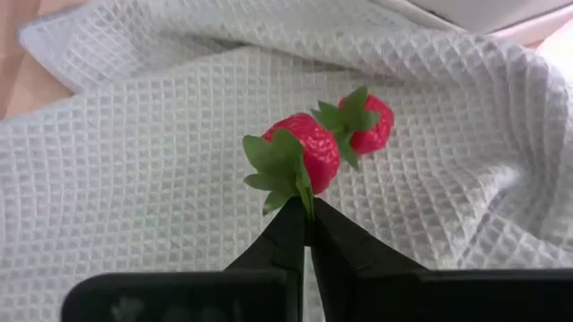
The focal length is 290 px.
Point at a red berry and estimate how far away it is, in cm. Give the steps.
Location: (315, 138)
Edges: (282, 120), (334, 176)
Size in the image = √((334 - 282)² + (176 - 120)²) = 76 px
True size ≈ 3.3 cm
Distance = focal length × true size / size in the image = 290 × 3.3 / 76 = 12.6 cm
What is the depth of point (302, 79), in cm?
17.9
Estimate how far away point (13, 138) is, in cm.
15.8
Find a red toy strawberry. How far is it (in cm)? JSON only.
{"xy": [293, 156], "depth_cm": 11.5}
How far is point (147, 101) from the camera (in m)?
0.170
